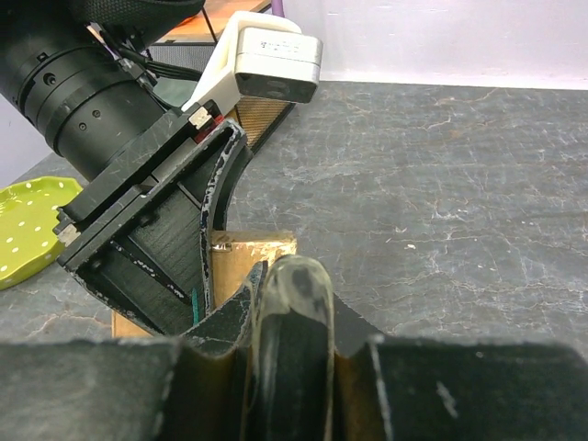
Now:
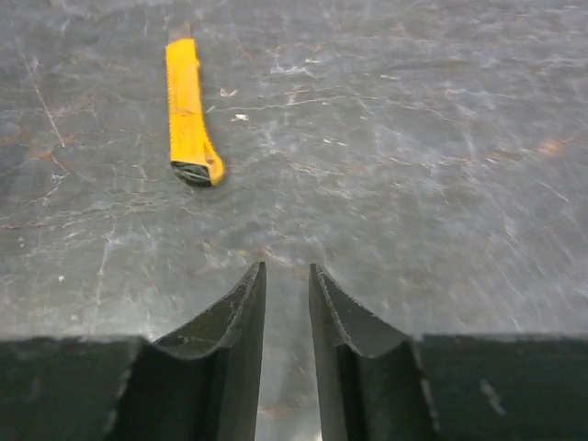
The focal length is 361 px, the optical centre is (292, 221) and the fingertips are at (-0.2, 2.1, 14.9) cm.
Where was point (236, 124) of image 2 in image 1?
[408, 251]
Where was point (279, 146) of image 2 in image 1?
[442, 268]
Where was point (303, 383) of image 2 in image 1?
out of view
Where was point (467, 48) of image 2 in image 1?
out of view
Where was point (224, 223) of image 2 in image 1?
[403, 318]
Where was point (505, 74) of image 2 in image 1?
out of view
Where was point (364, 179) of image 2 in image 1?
[515, 297]
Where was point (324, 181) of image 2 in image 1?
[481, 296]
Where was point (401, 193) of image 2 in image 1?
[551, 311]
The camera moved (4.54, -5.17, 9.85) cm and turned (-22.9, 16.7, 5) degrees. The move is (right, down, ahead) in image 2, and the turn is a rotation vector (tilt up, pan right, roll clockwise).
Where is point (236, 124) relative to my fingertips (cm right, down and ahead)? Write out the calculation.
Match in image 1: (408, 251)
Lens distortion: small
Corrected for the turn = (408, 251) rotated by (22.9, -16.7, -5) degrees = (297, 98)
Parallax in x = 297 - 236 = 61 px
Pixels from centre = 297 - 292 = 5 px
Depth = (focal length · move right - pixels from centre · move ahead) / parallax = (361 · 4.54 - 5 · 9.85) / 61 = (1638.94 - 49.25) / 61 = 1589.69 / 61 = 26.1 cm
Right of the camera = (x - centre x) · depth / focal length = (236 - 292) · 26.1 / 361 = -4.0 cm
Down from the camera = (y - centre y) · depth / focal length = (124 - 221) · 26.1 / 361 = -7.0 cm
From the fingertips = (right, down, depth) - fingertips = (-4.0, -7.0, 26.1) - (-0.2, 2.1, 14.9) = (-3.8, -9.1, 11.2) cm
Would the fingertips close on that exact spot? no
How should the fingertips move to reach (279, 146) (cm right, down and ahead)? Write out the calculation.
Match in image 1: (442, 268)
Lens distortion: small
Corrected for the turn = (442, 268) rotated by (22.9, -16.7, -5) degrees = (328, 114)
Parallax in x = 328 - 279 = 49 px
Pixels from centre = 328 - 292 = 36 px
Depth = (focal length · move right - pixels from centre · move ahead) / parallax = (361 · 4.54 - 36 · 9.85) / 49 = (1638.94 - 354.6) / 49 = 1284.34 / 49 = 26.2 cm
Right of the camera = (x - centre x) · depth / focal length = (279 - 292) · 26.2 / 361 = -0.9 cm
Down from the camera = (y - centre y) · depth / focal length = (146 - 221) · 26.2 / 361 = -5.4 cm
From the fingertips = (right, down, depth) - fingertips = (-0.9, -5.4, 26.2) - (-0.2, 2.1, 14.9) = (-0.7, -7.5, 11.3) cm
Would the fingertips close on that exact spot? no
